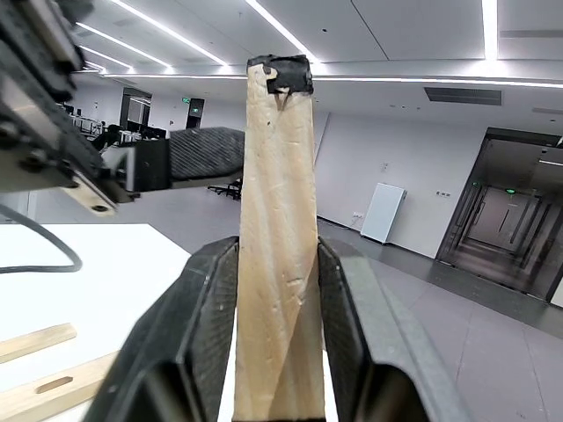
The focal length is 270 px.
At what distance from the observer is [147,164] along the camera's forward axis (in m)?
0.144

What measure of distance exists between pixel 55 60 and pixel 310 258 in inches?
6.08

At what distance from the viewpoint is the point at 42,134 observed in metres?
0.112

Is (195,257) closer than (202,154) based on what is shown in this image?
Yes

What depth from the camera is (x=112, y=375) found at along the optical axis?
0.162ft

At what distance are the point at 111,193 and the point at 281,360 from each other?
12.9 cm

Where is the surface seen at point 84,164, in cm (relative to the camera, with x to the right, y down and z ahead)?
(-9.7, -3.1, 13.4)

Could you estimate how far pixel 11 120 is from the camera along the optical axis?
0.327 ft

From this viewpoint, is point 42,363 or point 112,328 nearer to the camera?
point 42,363

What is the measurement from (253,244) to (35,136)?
102 mm

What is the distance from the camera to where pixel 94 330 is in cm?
36.5

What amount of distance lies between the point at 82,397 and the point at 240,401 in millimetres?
301

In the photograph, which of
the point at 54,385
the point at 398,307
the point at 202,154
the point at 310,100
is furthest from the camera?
the point at 54,385

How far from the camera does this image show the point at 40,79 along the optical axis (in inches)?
4.64

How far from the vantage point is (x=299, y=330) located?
0.282 ft

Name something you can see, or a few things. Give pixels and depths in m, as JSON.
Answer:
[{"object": "crossbar", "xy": [281, 247], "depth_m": 0.091}]

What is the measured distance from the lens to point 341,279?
0.222 feet

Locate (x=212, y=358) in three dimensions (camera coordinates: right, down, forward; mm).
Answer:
(-16, 32, 64)
